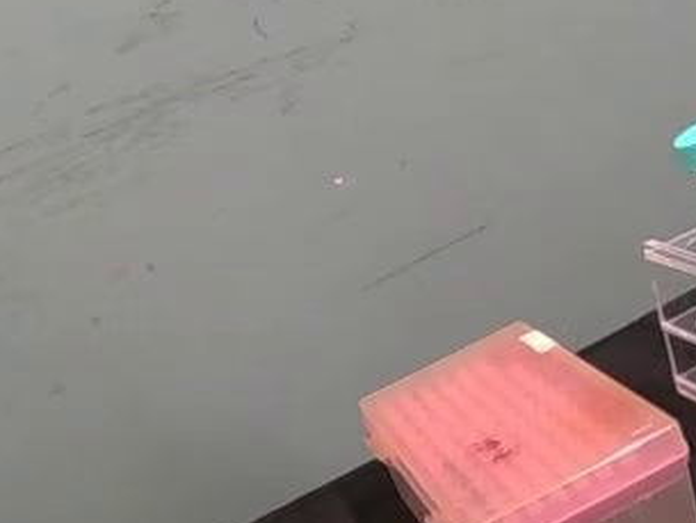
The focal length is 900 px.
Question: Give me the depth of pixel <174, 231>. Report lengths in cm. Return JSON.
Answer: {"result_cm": 65.9}

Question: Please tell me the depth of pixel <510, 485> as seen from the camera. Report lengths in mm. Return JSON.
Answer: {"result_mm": 294}

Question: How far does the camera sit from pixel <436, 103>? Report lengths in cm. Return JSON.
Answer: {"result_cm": 70.4}

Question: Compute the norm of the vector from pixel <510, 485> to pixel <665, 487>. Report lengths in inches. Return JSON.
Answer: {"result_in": 2.0}

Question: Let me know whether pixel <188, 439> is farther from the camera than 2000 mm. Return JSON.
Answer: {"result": false}

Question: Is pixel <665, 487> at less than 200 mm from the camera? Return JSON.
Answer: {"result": false}

